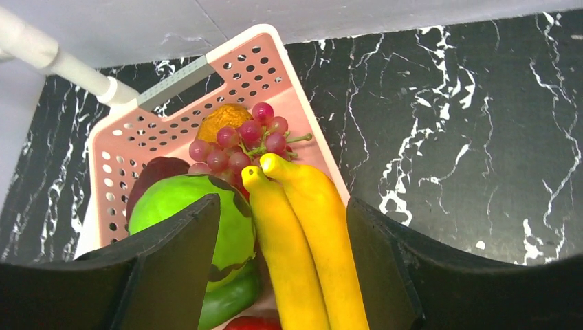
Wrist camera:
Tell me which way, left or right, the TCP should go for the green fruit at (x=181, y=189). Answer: left
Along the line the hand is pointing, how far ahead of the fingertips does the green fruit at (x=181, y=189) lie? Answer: about 0.021m
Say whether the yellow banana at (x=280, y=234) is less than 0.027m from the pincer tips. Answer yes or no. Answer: no
